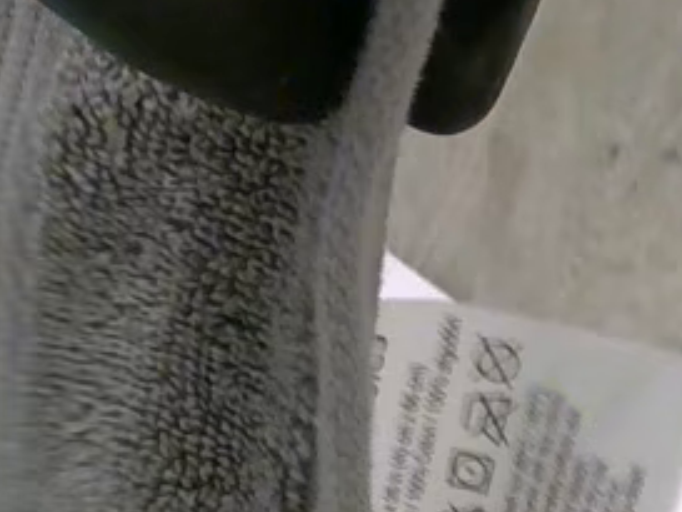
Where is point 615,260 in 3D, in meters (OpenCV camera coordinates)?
(0.182, 0.003, 0.640)

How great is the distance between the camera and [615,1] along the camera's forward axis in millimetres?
635

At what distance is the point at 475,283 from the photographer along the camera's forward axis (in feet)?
2.318

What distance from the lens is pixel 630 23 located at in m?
0.629

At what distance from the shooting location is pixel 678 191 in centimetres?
61.2

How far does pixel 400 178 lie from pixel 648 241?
7.96 inches

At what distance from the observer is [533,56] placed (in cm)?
67.7

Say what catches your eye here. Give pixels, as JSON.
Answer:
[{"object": "white care label", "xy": [535, 480]}]

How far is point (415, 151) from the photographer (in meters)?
0.739

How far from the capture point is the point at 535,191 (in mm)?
676

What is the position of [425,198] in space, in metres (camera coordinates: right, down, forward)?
(0.064, -0.043, 0.733)

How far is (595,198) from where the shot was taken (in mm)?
648
